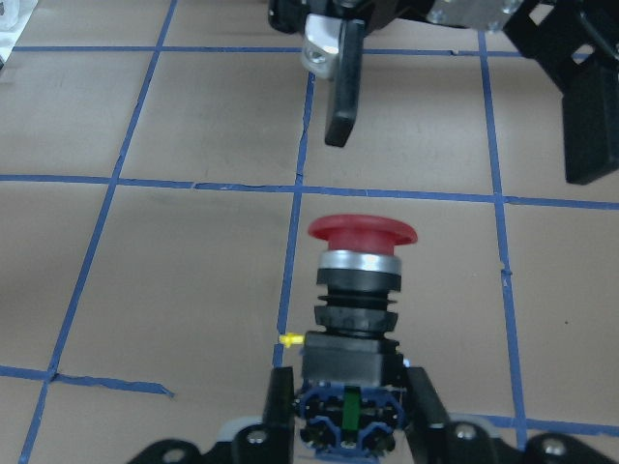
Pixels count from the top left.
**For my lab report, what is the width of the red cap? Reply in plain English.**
The red cap: about 12 mm.

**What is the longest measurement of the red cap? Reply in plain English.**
Approximately 36 mm.

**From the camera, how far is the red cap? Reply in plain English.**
The camera is 144 mm from the red cap.

